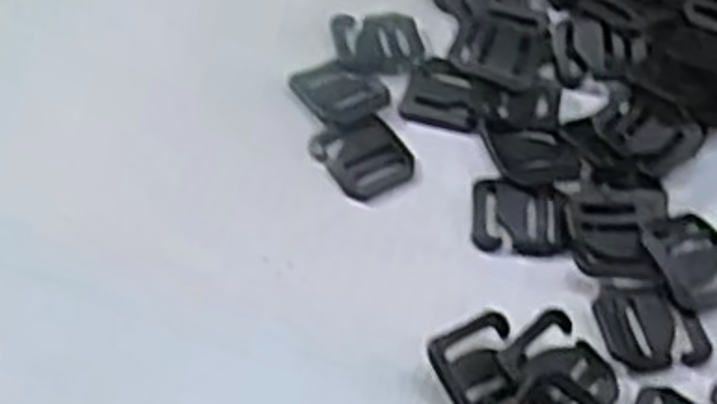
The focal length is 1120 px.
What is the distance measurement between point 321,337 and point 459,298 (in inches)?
1.93

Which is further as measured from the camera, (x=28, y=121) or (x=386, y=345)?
(x=28, y=121)

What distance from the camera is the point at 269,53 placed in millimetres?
443

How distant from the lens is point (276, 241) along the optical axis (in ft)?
1.29

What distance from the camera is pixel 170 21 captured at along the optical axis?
455mm

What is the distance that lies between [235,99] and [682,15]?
181mm

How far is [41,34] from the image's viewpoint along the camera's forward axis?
0.45 metres

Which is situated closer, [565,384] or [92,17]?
[565,384]

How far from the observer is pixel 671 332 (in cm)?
37.5

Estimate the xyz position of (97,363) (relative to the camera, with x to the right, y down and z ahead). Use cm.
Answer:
(-8.4, 5.2, 36.2)

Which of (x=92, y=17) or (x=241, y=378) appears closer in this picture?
(x=241, y=378)

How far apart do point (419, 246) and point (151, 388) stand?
0.10 m

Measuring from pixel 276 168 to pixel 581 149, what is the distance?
0.11 meters

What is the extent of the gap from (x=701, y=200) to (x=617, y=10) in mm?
88

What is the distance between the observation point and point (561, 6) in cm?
46.3

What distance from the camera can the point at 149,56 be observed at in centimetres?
44.3

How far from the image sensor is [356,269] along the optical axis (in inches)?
15.28

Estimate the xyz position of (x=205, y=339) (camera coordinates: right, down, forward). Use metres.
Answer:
(-0.050, 0.045, 0.369)

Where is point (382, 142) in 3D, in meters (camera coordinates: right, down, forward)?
(0.009, -0.022, 0.418)

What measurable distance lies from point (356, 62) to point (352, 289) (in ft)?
0.34

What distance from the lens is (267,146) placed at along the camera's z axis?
1.366 ft
